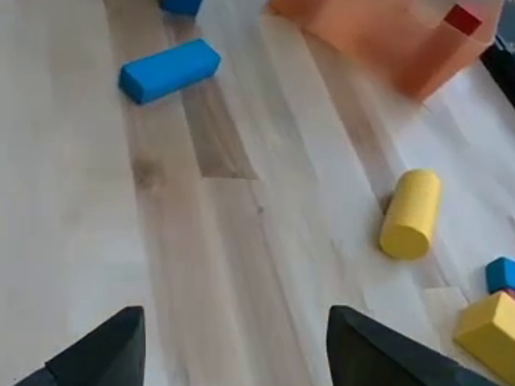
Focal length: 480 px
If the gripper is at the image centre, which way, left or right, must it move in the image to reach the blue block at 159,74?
left
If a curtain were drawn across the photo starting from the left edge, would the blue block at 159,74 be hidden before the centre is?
yes
